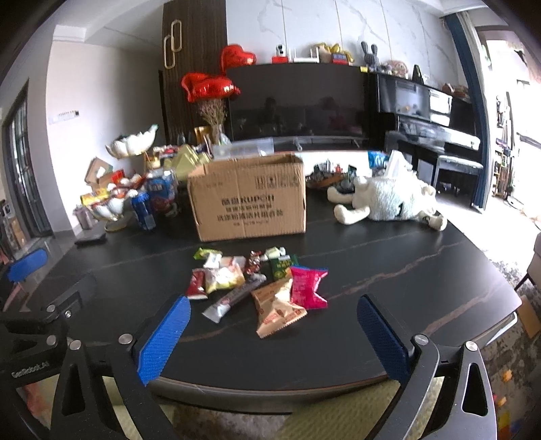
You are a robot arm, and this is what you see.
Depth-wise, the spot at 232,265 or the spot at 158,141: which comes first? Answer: spot at 232,265
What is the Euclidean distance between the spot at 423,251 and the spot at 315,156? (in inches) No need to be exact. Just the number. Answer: 51
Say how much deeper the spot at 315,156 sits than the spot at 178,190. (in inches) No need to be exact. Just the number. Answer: 36
